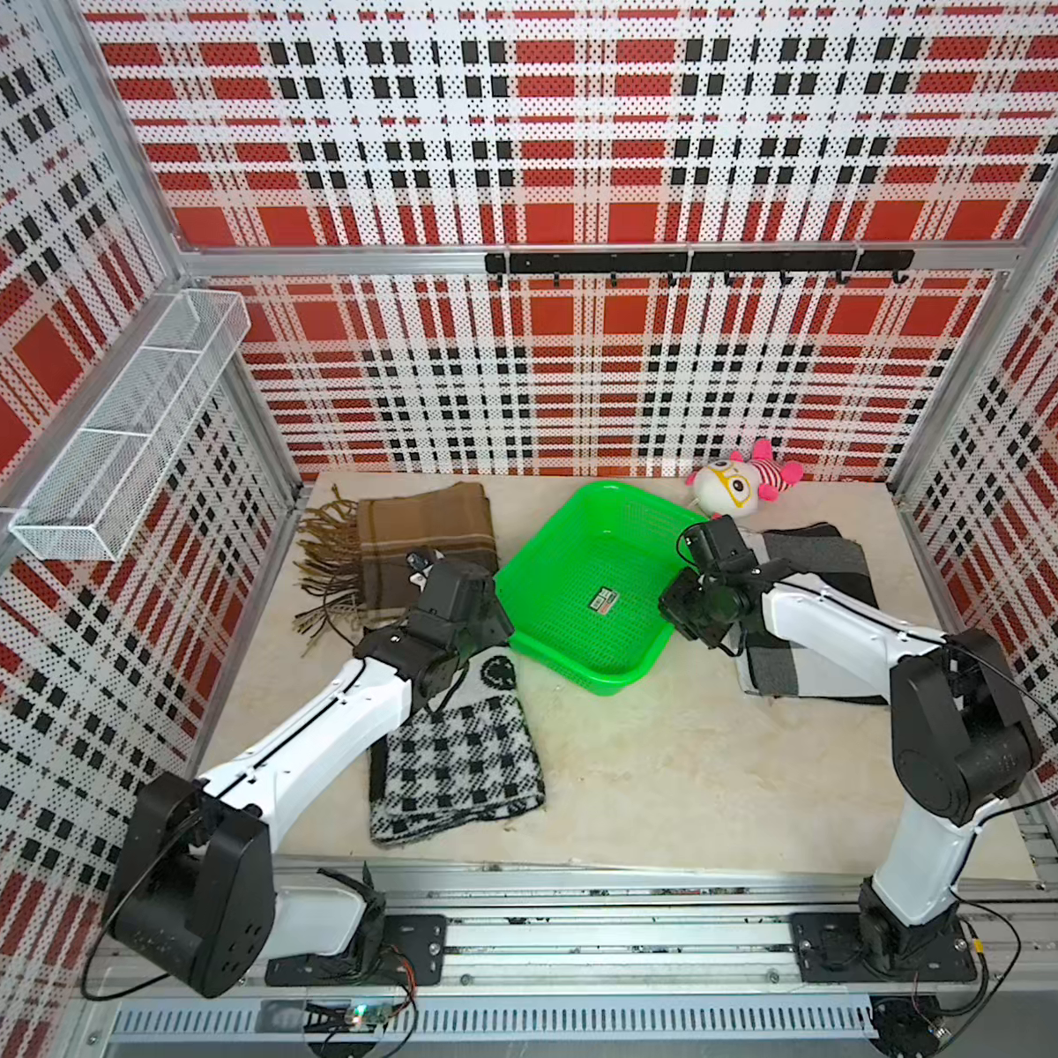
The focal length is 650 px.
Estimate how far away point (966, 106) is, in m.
0.79
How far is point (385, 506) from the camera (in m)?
1.18
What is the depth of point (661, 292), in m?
0.98
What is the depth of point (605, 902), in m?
0.80
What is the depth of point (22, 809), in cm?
66.5
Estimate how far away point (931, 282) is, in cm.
95.6
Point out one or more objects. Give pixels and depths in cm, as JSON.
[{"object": "black hook rail", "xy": [612, 263], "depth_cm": 89.4}, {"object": "white wire mesh shelf", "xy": [85, 506], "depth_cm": 69.5}]
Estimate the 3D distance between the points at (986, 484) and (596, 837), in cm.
81.8
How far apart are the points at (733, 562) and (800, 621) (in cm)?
13.8
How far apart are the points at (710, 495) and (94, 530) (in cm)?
88.3
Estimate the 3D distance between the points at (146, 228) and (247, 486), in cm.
42.6
